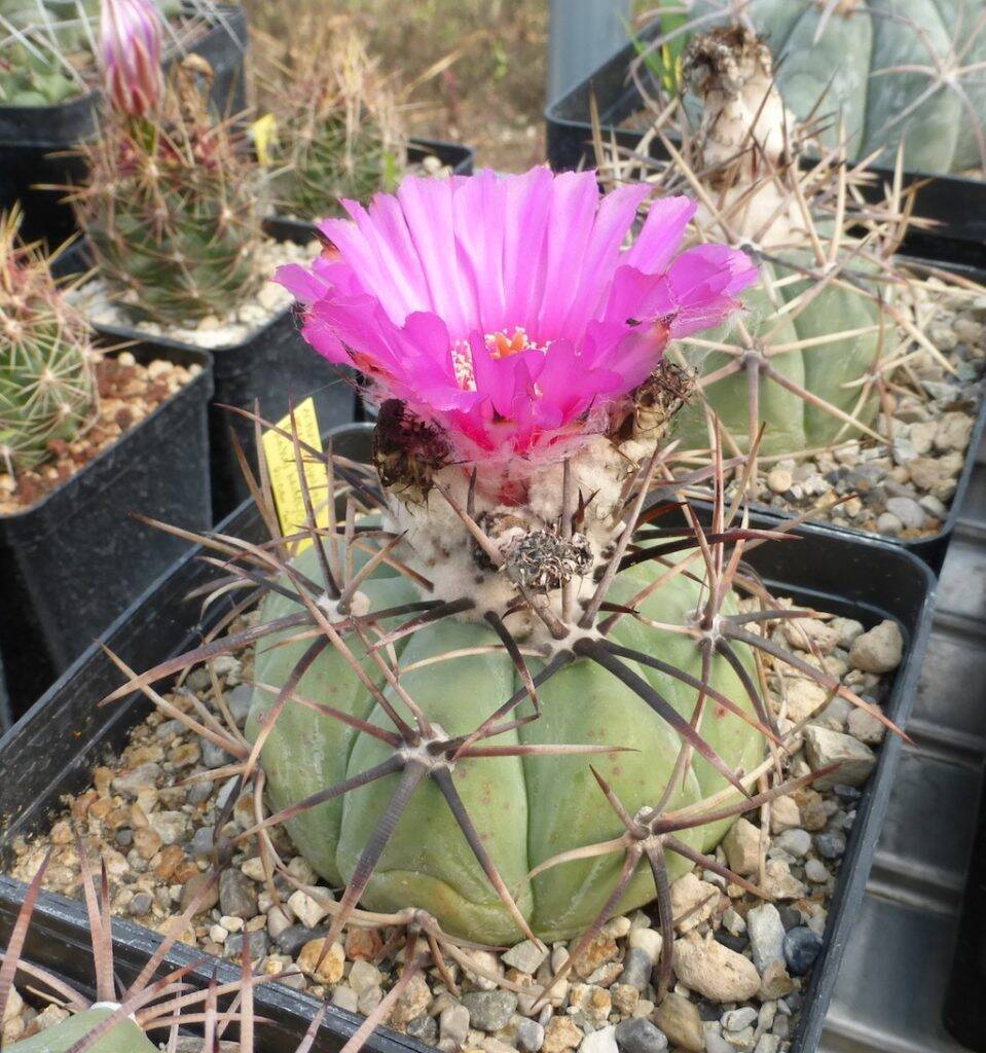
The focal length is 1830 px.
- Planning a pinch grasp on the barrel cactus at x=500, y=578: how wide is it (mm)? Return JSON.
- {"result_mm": 96}
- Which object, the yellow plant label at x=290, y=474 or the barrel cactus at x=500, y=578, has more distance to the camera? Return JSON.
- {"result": "yellow plant label"}
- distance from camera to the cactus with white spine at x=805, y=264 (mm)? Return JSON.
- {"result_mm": 391}
